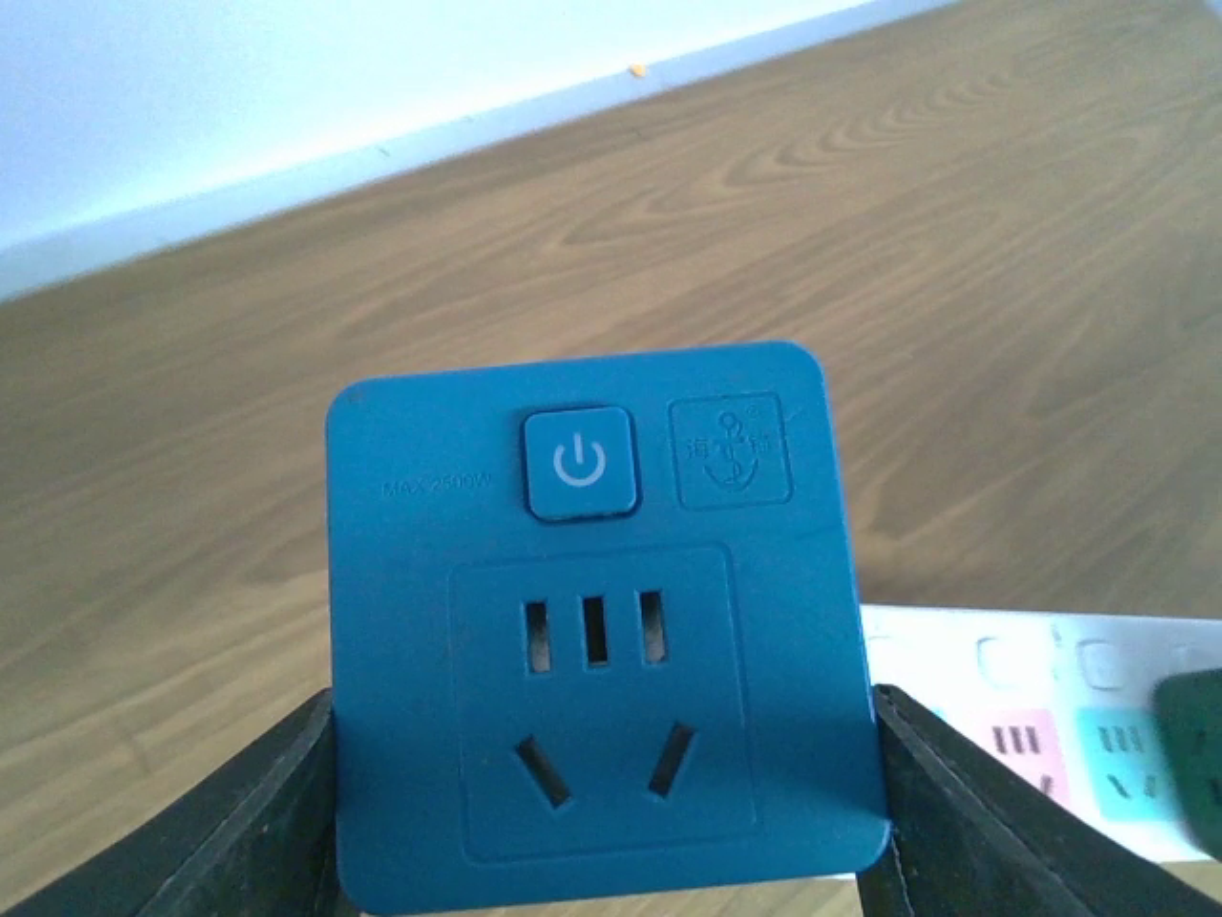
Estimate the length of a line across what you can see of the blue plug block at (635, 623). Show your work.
Physical size: about 5.7 cm
Opposite edges: (333, 652), (856, 602)
Apparent size = sqrt((856 - 333)^2 + (652 - 602)^2) = 525 px
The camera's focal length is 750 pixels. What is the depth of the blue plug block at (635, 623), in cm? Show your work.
Depth = focal length * physical size / apparent size = 750 * 5.7 / 525 = 8.1 cm
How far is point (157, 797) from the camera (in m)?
0.199
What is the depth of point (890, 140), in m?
0.396
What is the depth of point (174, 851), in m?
0.061
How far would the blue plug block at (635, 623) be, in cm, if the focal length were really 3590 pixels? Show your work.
Depth = focal length * physical size / apparent size = 3590 * 5.7 / 525 = 39.0 cm
